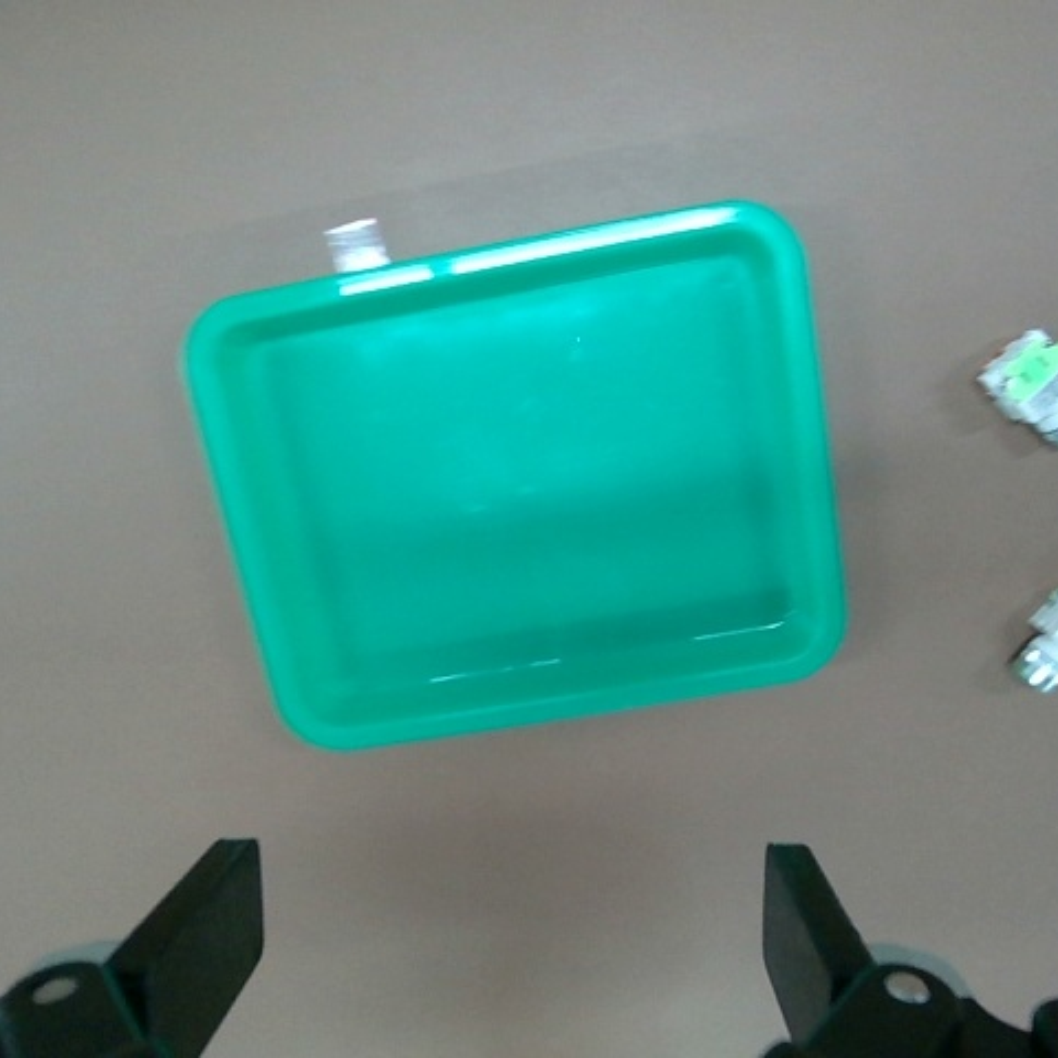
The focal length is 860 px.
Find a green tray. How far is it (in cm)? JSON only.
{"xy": [525, 472], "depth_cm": 49.4}
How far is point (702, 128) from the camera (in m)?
0.450
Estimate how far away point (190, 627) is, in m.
0.518
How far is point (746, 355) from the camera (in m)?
0.476
